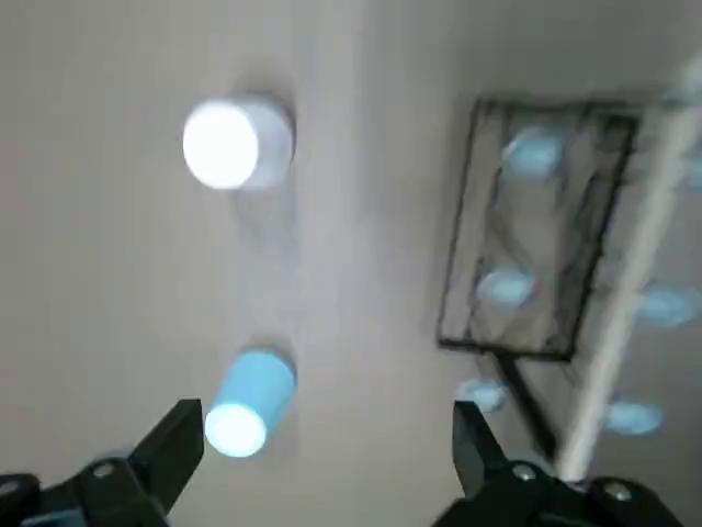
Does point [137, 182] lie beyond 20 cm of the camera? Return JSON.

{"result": true}

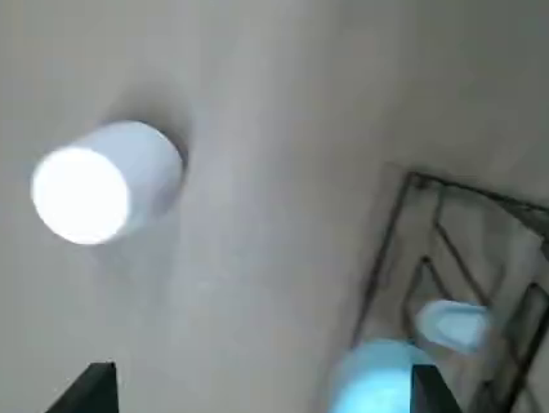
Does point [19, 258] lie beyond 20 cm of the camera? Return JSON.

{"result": true}

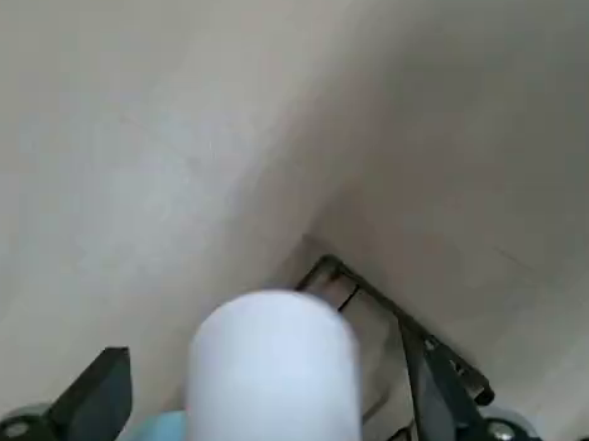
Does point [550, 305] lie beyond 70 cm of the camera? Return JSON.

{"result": false}

